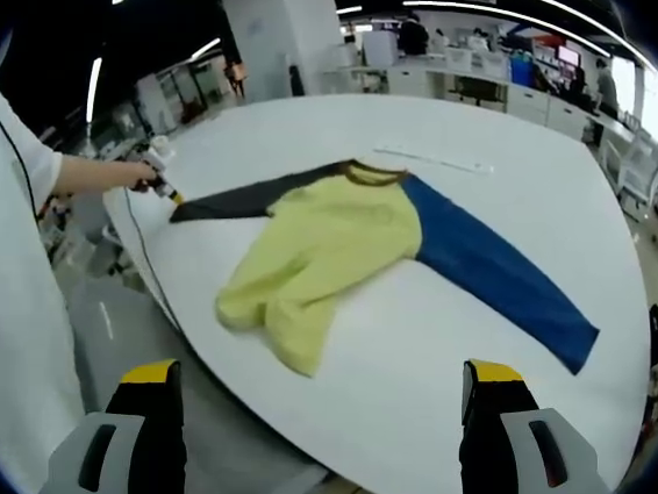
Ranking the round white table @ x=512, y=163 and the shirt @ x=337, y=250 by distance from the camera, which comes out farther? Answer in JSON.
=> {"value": "round white table"}
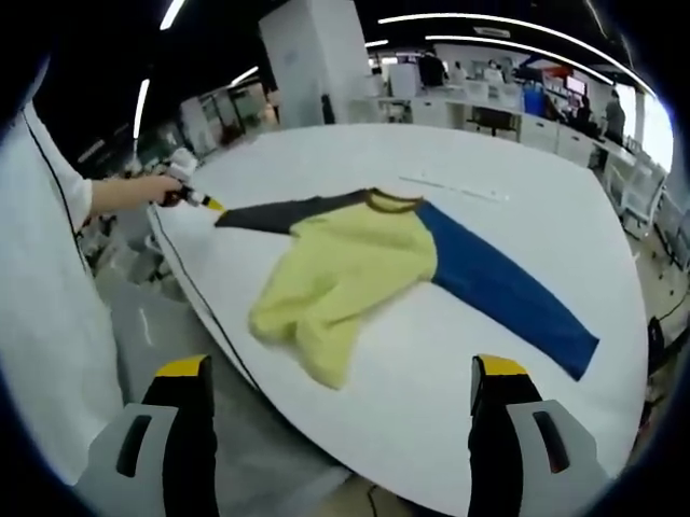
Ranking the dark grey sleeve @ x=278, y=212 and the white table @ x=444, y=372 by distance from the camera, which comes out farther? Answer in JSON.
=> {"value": "dark grey sleeve"}
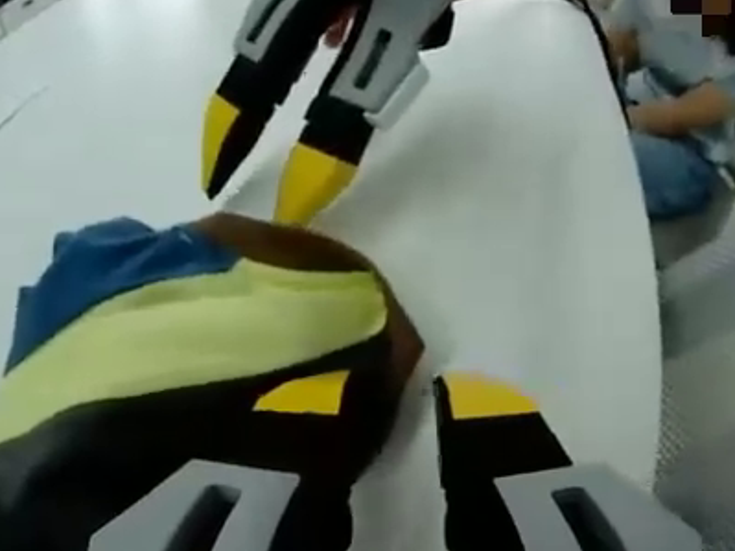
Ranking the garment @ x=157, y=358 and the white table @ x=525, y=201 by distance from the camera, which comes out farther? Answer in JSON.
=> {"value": "white table"}
